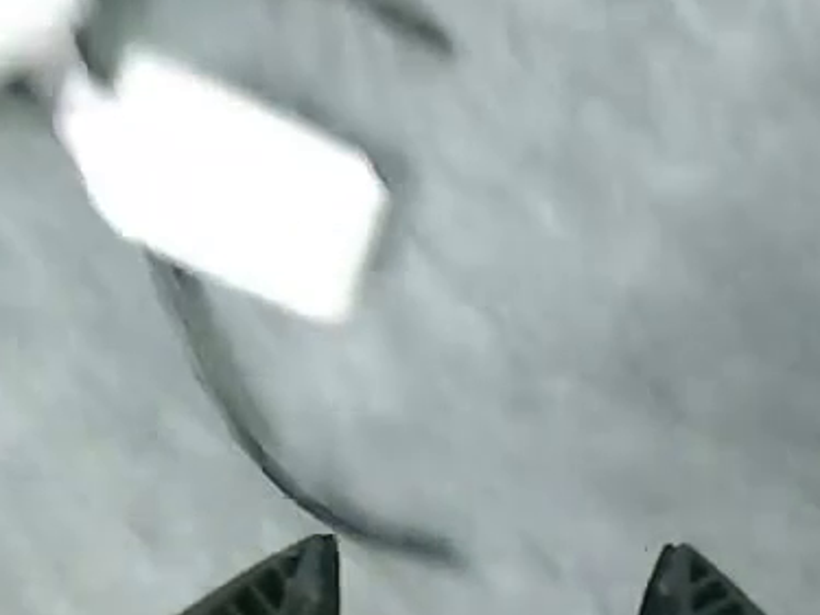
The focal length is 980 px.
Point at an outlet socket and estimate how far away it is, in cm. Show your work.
Pixel: (224, 182)
Edge pixels: (60, 108), (372, 252)
Span in the image = √((372 - 60)² + (252 - 108)²) = 344 px
Real span ≈ 6.8 cm
Depth = focal length × real span / span in the image = 980 × 6.8 / 344 = 19.4 cm
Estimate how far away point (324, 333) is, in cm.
21.4
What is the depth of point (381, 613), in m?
0.225
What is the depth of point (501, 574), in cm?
22.7
